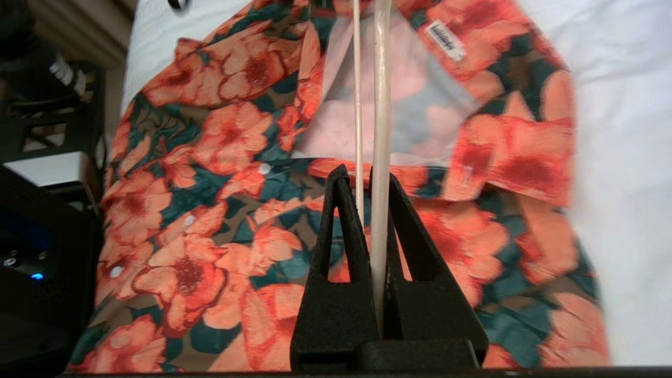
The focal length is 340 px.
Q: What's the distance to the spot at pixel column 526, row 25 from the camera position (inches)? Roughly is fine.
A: Roughly 11 inches
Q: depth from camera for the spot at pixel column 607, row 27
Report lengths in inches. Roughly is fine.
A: Roughly 12 inches
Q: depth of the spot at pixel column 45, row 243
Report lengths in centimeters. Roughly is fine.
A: Roughly 39 centimeters
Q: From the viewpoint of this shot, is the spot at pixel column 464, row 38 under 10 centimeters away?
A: No
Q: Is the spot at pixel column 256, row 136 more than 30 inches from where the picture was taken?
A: No
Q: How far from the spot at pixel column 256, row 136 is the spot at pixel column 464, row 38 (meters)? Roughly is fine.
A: Roughly 0.23 meters
